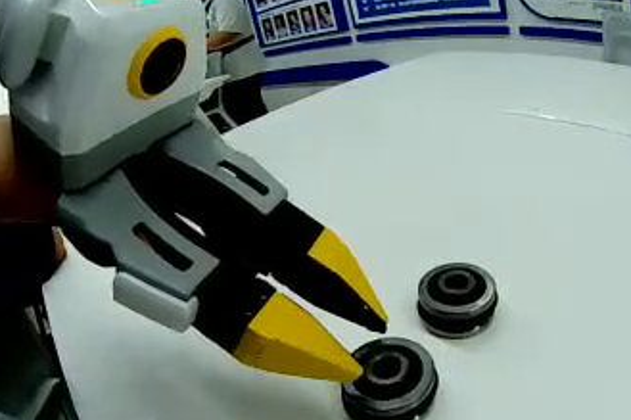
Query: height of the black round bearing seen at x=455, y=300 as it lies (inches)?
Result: 0.8
